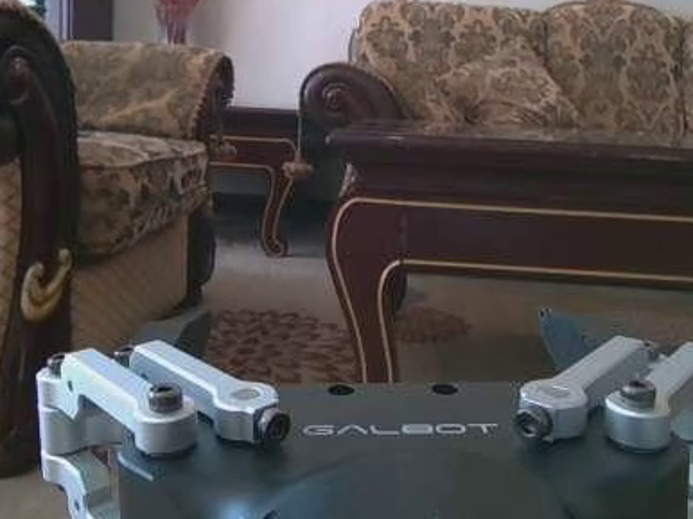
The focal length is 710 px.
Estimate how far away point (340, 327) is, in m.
1.748
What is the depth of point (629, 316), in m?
1.906
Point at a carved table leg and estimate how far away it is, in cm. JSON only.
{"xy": [363, 257], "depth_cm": 112.5}
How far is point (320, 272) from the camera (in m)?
2.252
